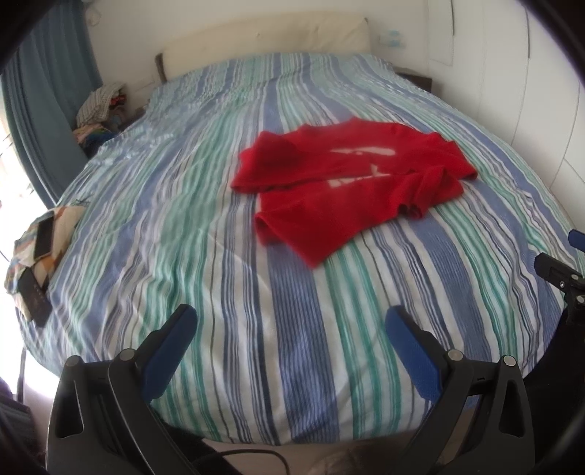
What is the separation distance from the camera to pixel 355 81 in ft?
2.936

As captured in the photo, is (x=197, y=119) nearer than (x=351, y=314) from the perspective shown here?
No

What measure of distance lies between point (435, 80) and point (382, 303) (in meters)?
2.196

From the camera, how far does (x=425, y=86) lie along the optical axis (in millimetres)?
1198

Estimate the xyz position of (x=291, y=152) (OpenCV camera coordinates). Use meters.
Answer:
(0.003, -0.164, 0.394)

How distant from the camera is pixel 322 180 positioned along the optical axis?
1.206 feet

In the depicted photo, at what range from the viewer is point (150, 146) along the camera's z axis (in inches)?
26.25

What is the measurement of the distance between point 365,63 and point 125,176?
4.847 feet

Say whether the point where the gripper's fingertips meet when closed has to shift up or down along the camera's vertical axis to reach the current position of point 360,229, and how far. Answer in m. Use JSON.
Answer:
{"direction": "up", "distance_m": 0.052}

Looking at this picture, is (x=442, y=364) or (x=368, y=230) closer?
(x=442, y=364)

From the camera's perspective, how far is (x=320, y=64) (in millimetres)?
1101

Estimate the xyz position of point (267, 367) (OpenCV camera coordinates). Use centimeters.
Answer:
(-2.2, 12.3, 19.8)

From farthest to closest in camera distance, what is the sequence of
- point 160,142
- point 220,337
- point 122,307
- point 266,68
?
point 266,68 > point 160,142 > point 122,307 > point 220,337

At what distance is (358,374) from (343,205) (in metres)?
0.212

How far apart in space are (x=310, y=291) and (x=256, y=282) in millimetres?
64

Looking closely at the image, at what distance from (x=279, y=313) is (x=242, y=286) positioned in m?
0.057

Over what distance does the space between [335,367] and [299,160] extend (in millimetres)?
347

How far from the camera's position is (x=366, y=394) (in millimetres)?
169

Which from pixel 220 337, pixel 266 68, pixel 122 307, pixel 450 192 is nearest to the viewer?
pixel 220 337

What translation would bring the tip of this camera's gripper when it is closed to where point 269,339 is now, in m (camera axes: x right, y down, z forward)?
(-0.020, 0.065, 0.085)

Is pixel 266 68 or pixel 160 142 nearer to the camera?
pixel 160 142

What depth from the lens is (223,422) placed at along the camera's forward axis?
0.167 m

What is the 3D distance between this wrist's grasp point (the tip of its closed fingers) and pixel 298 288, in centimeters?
12.4

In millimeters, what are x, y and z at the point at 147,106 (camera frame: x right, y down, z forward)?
(-1105, -1057, 1259)

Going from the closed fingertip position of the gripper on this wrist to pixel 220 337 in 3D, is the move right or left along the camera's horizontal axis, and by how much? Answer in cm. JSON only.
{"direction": "left", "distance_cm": 7.5}

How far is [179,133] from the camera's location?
67.5 centimetres

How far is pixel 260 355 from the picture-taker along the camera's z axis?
0.205m
